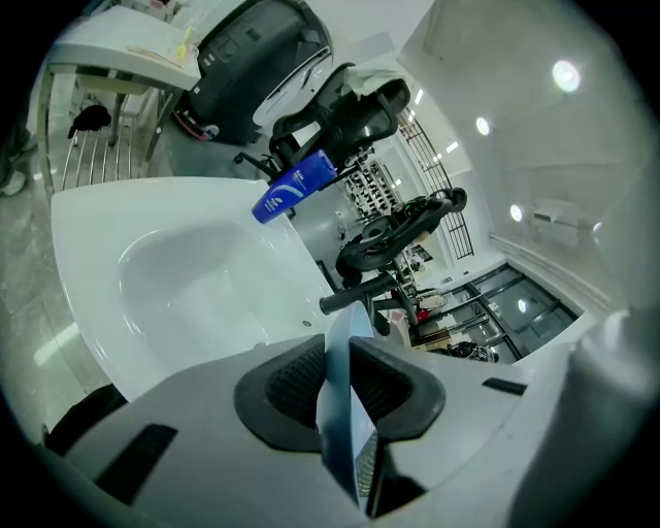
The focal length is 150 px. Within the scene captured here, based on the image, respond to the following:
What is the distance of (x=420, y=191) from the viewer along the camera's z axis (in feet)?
15.764

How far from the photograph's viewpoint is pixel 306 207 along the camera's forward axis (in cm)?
177.3

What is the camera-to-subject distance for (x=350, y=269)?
33.65 inches

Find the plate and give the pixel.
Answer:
(338, 413)

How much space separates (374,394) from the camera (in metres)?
0.076

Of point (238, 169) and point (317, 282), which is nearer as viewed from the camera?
point (317, 282)

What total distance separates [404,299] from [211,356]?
0.758m

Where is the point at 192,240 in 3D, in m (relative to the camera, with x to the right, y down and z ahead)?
(-0.201, -0.030, 0.176)

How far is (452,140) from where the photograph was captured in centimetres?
373.0

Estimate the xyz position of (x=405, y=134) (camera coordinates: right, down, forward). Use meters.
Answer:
(2.540, -4.476, 4.251)

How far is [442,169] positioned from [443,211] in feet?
19.416

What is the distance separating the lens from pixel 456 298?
4329 mm

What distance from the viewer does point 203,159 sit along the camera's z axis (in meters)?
0.707

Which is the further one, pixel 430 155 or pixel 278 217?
pixel 430 155

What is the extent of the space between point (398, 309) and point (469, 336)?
4.454m

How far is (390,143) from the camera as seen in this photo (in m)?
4.384

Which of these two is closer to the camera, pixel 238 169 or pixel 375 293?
pixel 375 293

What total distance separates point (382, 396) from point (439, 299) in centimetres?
552.9
